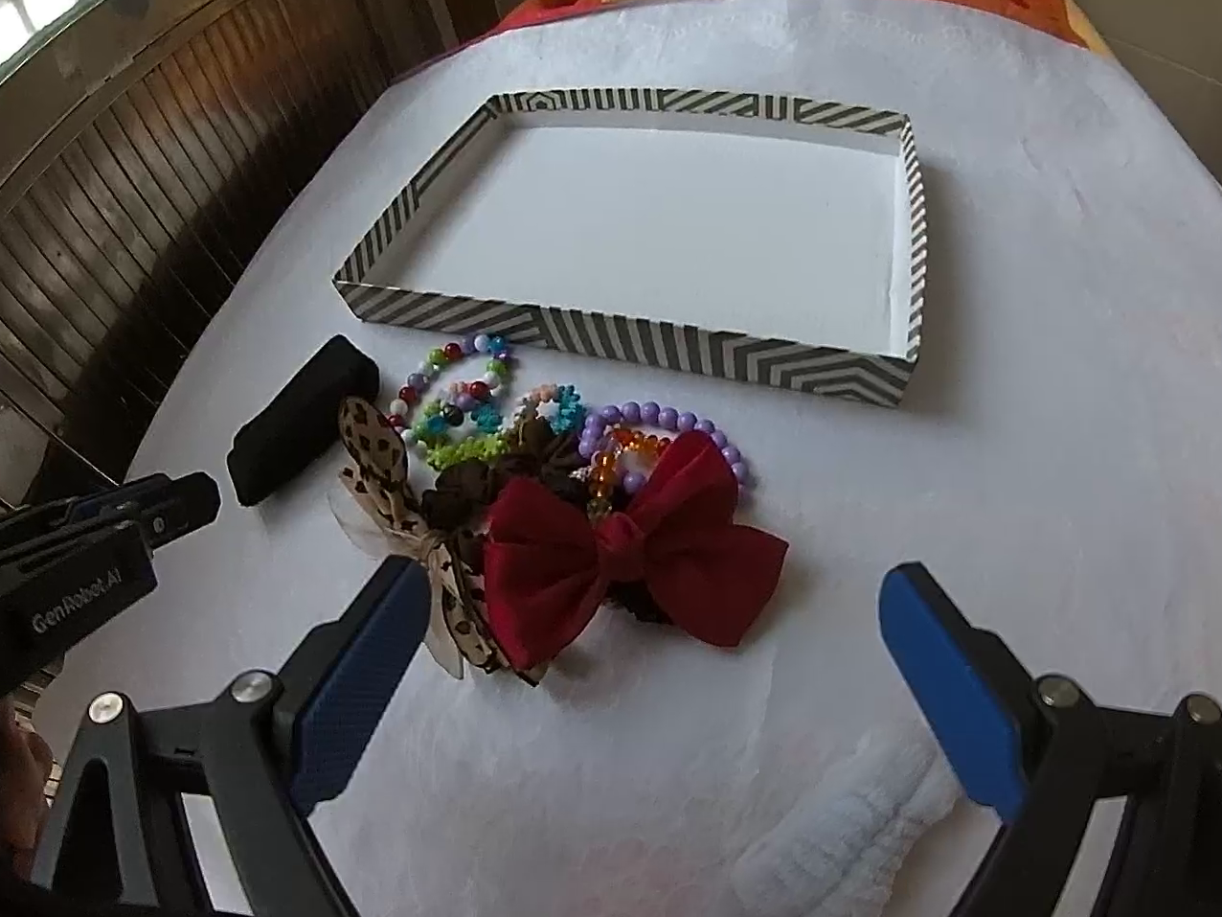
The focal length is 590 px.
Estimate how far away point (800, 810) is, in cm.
14.9
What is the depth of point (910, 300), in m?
0.27
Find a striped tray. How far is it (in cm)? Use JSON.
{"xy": [720, 354], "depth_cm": 26.5}
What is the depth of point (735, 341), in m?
0.25
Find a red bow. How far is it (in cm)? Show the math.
Location: (710, 569)
Edges: (483, 565), (766, 533)
Size in pixels = √((766 − 483)² + (565 − 533)²) = 285 px
True size ≈ 10.3 cm
Depth = focal length × true size ÷ size in pixels = 590 × 10.3 ÷ 285 = 21.3 cm
